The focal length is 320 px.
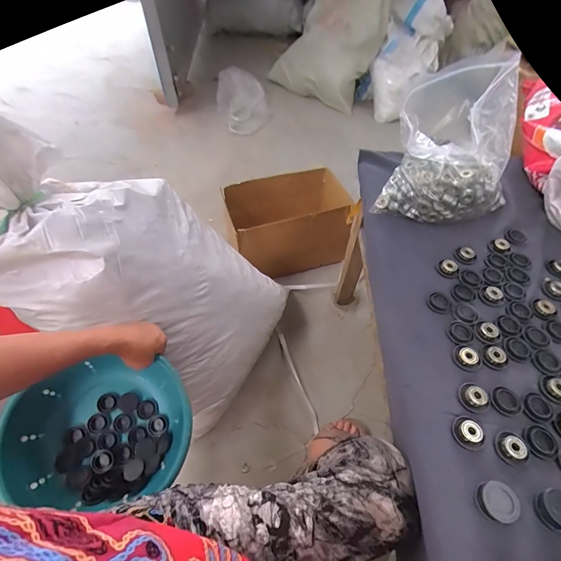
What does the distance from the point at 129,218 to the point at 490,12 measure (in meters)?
2.66

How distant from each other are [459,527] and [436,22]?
2.50m

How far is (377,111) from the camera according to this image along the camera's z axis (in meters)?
1.88

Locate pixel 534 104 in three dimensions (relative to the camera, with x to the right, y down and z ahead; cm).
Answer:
(53.1, -36.9, 67.8)

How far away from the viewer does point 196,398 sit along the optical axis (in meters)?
0.68

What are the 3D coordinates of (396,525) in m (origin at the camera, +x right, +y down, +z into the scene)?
(0.125, 0.263, 0.348)

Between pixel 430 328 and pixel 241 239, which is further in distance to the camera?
pixel 241 239

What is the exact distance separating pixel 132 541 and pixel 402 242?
494 millimetres

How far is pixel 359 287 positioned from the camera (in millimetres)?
1006

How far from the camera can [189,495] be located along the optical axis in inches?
16.17

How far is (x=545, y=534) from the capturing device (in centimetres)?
30.3

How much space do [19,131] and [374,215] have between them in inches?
23.57

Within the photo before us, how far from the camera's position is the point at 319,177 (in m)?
1.12

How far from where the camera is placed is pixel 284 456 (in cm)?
78.1

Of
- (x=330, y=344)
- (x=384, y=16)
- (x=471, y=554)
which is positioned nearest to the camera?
(x=471, y=554)

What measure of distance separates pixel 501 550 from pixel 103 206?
0.64 metres

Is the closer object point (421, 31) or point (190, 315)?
point (190, 315)

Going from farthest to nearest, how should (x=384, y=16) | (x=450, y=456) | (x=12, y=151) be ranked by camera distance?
(x=384, y=16), (x=12, y=151), (x=450, y=456)

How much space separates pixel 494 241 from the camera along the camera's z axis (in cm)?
53.1

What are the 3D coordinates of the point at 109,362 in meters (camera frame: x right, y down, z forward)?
(-0.297, 0.143, 0.564)

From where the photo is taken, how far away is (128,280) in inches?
20.82

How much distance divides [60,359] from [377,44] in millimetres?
2261

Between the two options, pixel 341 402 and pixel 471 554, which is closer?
pixel 471 554
